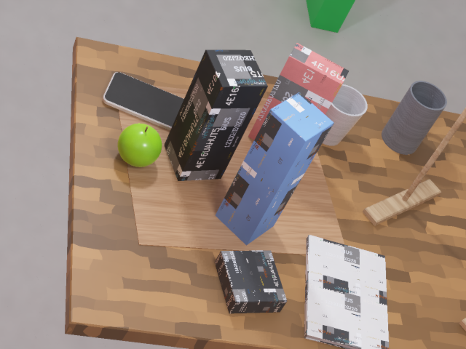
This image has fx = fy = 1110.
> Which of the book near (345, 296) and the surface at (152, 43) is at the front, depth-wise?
That's the book near (345, 296).
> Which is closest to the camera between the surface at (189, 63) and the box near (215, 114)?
That would be the box near (215, 114).
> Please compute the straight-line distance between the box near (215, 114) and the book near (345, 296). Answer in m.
It's about 0.3 m.
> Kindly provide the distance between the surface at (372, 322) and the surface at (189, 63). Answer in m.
I'd say 0.5 m.
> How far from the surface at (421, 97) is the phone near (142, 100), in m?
Roughly 0.5 m in a straight line.
